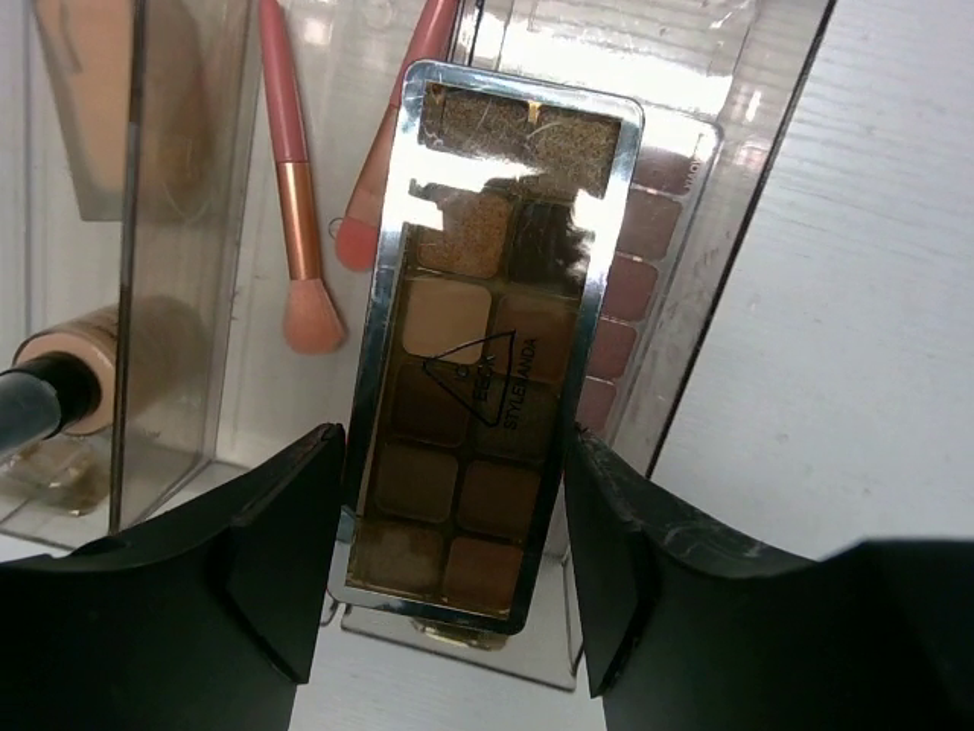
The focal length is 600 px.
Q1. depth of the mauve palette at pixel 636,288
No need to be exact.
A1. It's roughly 21 cm from the lens.

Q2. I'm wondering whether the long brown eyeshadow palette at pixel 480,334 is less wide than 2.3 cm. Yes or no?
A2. no

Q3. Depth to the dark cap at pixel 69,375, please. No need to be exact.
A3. It's roughly 18 cm from the lens.

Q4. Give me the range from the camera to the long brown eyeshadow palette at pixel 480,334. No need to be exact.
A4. Close to 14 cm.

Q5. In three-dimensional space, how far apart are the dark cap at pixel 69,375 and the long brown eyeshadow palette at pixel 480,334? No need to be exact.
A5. ~13 cm

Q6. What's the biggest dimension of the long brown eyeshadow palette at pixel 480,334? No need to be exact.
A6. Looks like 13 cm.

